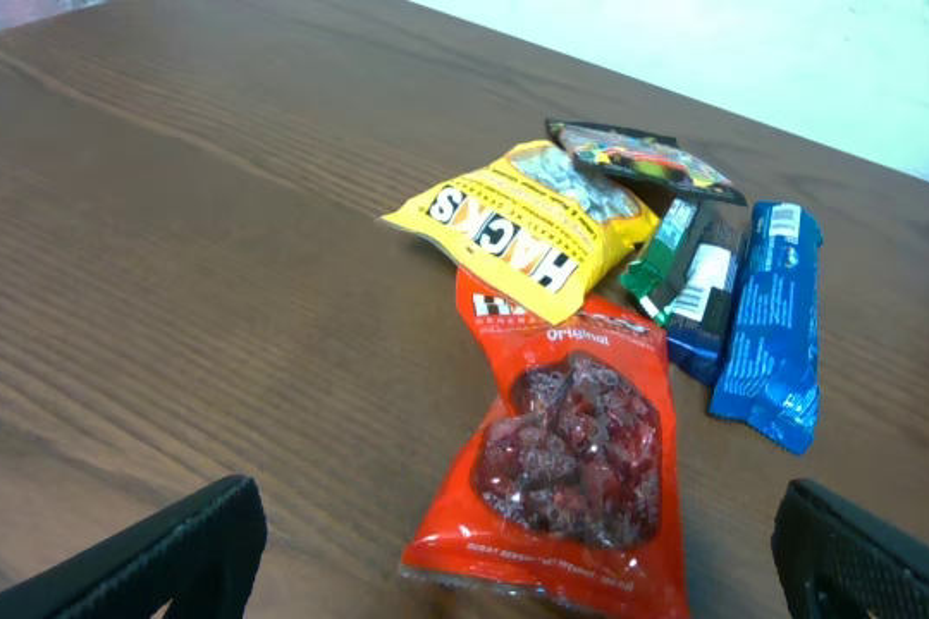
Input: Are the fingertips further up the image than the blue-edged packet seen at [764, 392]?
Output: No.
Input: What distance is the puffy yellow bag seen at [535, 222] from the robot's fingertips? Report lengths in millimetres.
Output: 210 millimetres.
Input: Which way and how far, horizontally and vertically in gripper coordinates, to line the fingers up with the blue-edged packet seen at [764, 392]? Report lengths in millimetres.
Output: Right by 123 millimetres / down by 85 millimetres.
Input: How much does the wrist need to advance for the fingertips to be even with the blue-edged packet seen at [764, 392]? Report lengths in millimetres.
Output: 158 millimetres.
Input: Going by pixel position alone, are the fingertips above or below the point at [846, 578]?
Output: Above.
